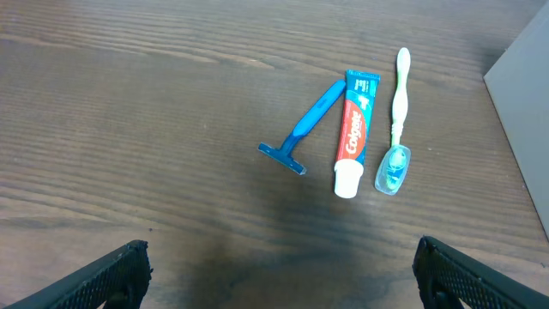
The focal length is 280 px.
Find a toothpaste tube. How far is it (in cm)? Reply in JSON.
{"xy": [363, 81], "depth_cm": 27.4}
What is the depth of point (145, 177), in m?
0.219
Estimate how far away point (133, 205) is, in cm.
20.6
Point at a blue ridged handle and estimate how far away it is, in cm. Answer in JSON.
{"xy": [311, 118], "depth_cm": 23.7}
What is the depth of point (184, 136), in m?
0.242
